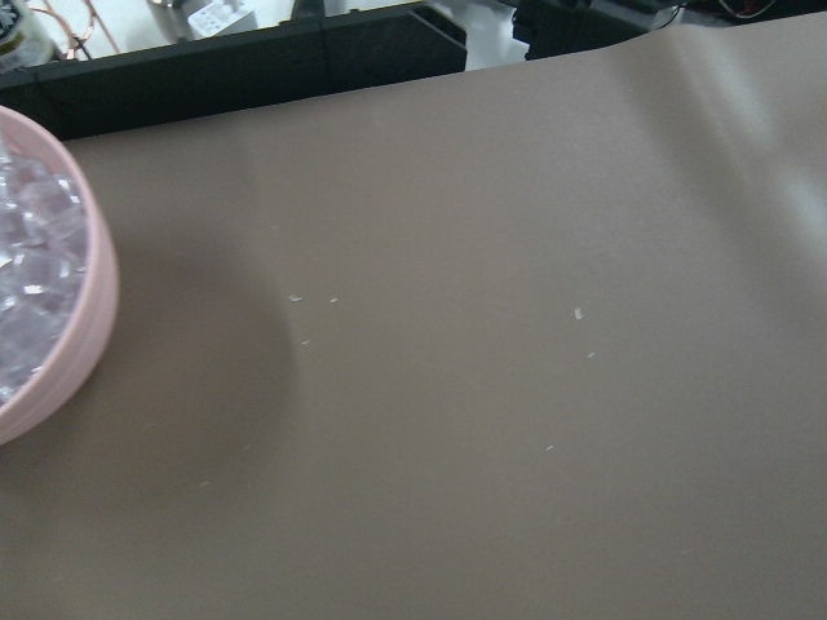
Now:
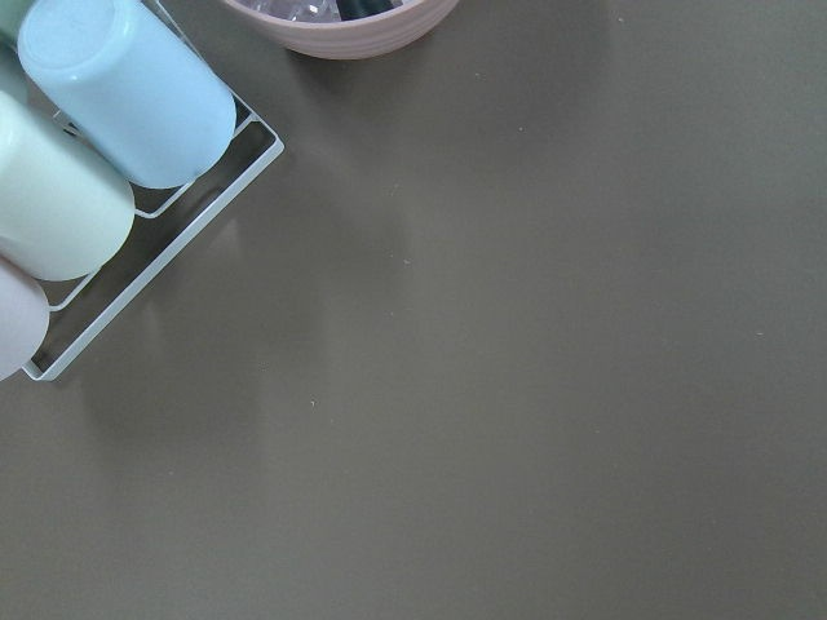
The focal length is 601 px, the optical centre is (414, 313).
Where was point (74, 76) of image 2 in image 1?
out of view
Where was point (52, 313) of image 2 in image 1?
out of view
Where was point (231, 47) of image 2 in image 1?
out of view
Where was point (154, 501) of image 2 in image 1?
out of view
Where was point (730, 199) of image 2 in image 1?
[412, 559]
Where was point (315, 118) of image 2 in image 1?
out of view
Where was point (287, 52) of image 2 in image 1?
out of view
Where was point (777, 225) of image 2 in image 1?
[469, 584]
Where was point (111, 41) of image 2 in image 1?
out of view
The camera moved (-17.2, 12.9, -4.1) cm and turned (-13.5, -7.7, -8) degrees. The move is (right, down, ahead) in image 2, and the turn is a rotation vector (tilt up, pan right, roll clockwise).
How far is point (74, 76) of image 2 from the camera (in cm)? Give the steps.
Same point in image 1: out of view, so can't triangulate
Estimated depth ≈ 25.7 cm
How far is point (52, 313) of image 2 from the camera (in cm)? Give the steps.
Same point in image 1: out of view, so can't triangulate
Estimated depth ≈ 40.0 cm
